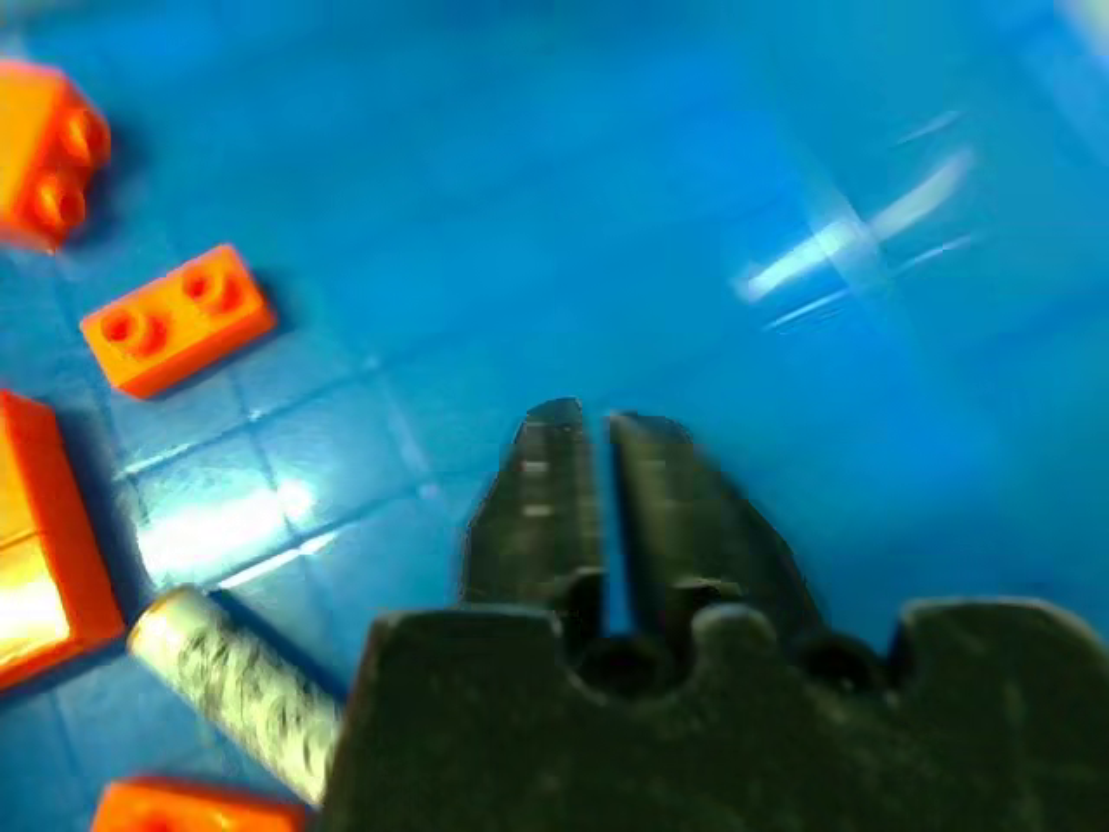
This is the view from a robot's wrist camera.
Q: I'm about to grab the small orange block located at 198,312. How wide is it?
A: 0.7 in.
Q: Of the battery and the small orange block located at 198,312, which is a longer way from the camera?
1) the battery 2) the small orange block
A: 2)
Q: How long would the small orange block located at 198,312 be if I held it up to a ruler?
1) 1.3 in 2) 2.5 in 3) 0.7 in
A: 1)
